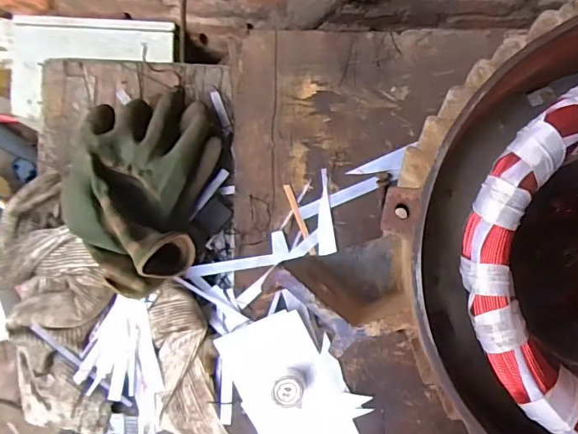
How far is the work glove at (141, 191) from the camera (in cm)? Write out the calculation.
Edges: (141, 98), (141, 297)
Real size ≈ 18.6 cm
Size in pixels = 297 - 98 = 199 px
Focal length ≈ 480 px
Depth = focal length · real size / size in pixels = 480 · 18.6 / 199 = 44.9 cm
